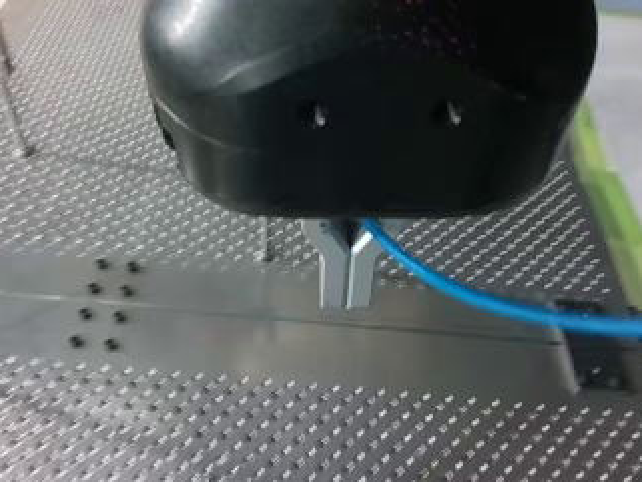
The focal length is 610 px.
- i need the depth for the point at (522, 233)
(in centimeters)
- Around 68.2 cm
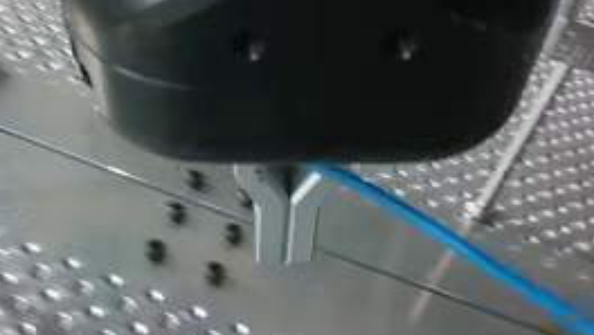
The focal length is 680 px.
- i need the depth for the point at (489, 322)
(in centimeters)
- Around 34.6 cm
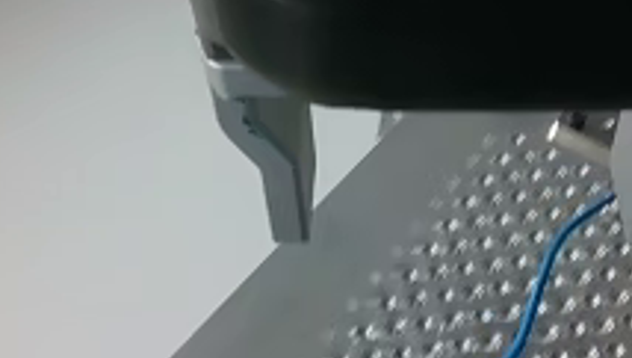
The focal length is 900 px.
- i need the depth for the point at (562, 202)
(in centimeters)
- Around 47.4 cm
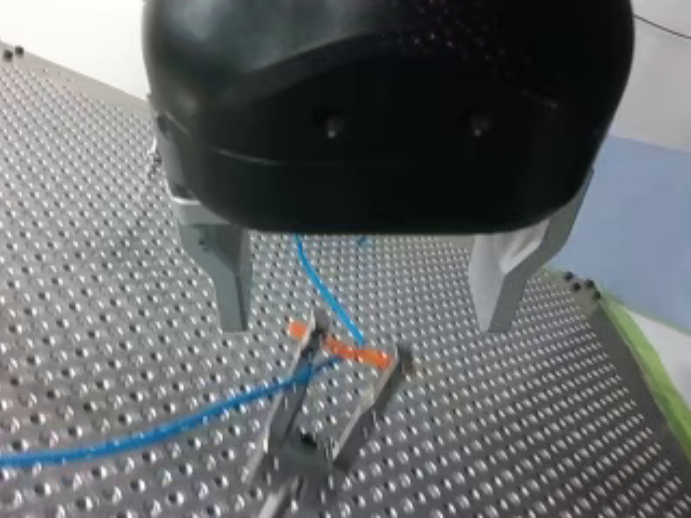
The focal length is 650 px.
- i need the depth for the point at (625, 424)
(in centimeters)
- Around 58.6 cm
